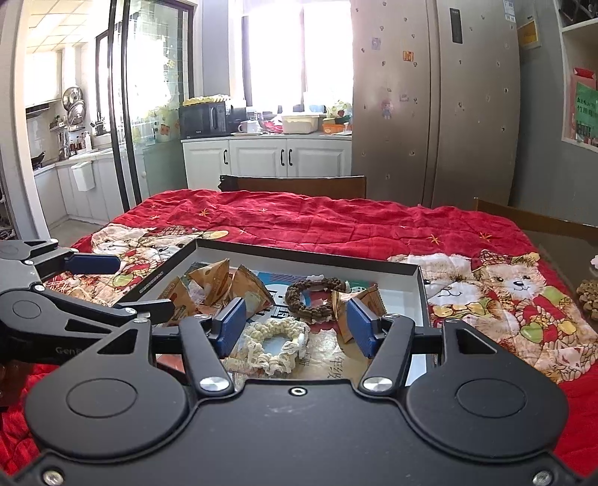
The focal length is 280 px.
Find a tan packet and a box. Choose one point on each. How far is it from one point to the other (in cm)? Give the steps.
Tan packet: pixel (212, 277), depth ≈ 31.0 cm
Box: pixel (399, 282), depth ≈ 32.9 cm
Difference in the image plane ≈ 22.6 cm
Depth difference = 32.9 − 31.0 = 1.9 cm
Distance = √(difference in the image plane² + depth difference²) = √(22.6² + 1.9²) = 22.7 cm
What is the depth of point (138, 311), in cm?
16.7
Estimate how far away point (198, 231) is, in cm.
51.2
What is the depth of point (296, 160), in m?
1.834
